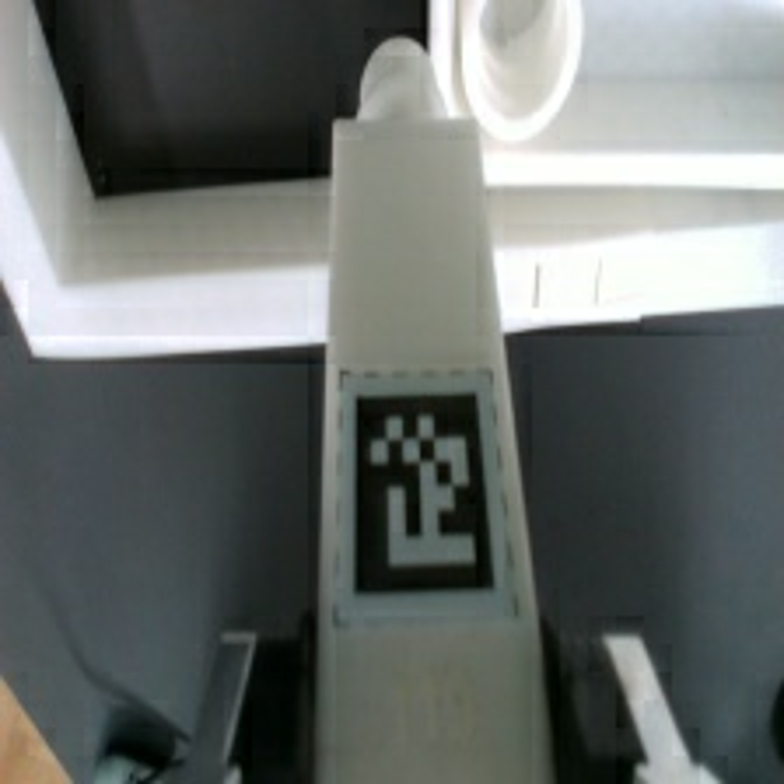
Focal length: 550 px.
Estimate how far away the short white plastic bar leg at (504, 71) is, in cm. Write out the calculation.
True span ≈ 3.2 cm
Endpoints: (463, 71), (575, 71)
Span in the image = 575 − 463 = 112 px
Distance from the camera = focal length × true span / span in the image = 550 × 3.2 / 112 = 15.7 cm
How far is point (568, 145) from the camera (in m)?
0.18
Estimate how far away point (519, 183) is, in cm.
17.7
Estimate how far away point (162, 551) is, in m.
0.31
